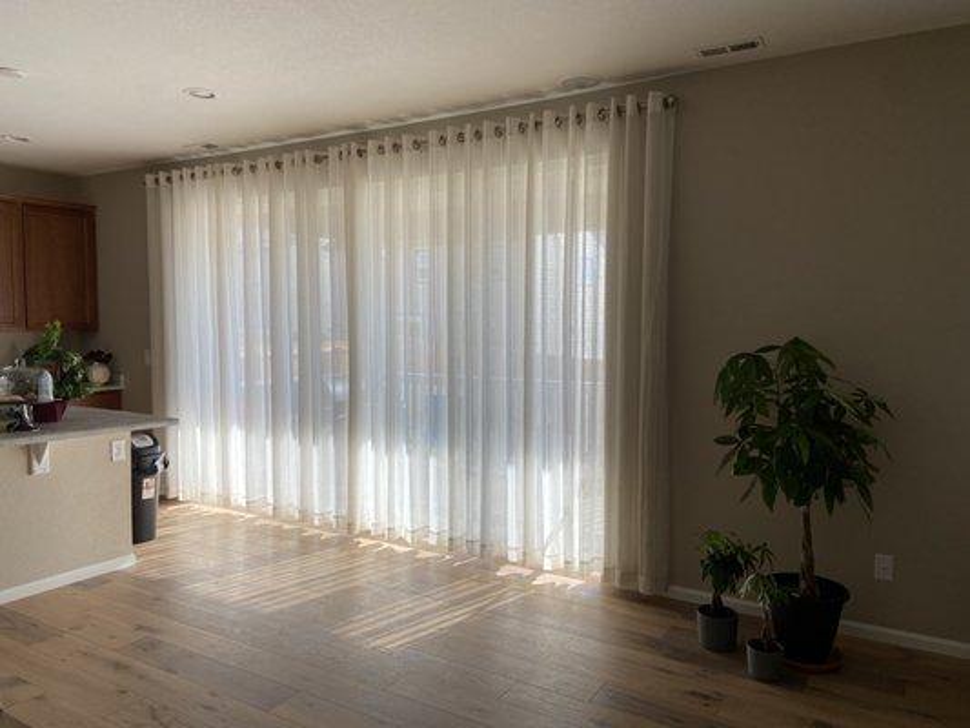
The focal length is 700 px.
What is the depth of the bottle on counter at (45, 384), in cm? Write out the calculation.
Edges: (45, 369), (45, 403)
Physical size ≈ 19.3 cm
Apparent size = 403 − 369 = 34 px
Distance from the camera = focal length × physical size / apparent size = 700 × 19.3 / 34 = 397.4 cm
